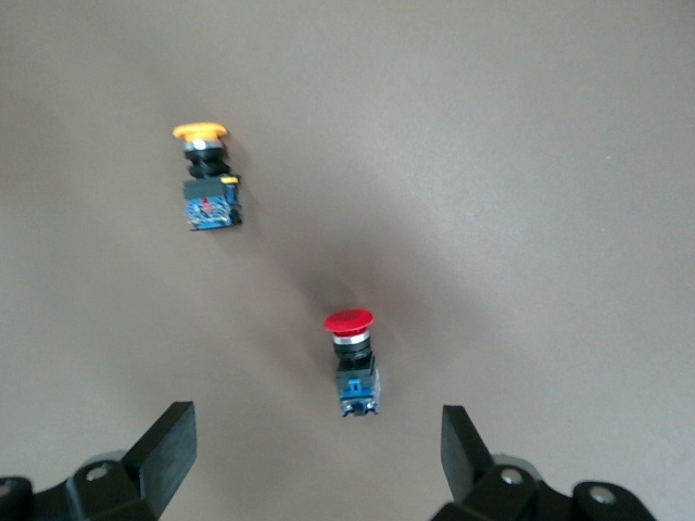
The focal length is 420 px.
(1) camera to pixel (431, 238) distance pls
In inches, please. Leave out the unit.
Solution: 13.1
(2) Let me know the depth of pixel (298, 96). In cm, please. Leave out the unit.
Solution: 32.9
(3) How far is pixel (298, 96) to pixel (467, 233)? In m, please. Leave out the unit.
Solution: 0.171
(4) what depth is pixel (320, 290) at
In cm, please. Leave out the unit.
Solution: 34.9
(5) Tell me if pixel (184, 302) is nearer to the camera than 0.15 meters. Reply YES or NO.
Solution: NO
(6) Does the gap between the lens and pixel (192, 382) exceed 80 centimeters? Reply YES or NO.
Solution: NO
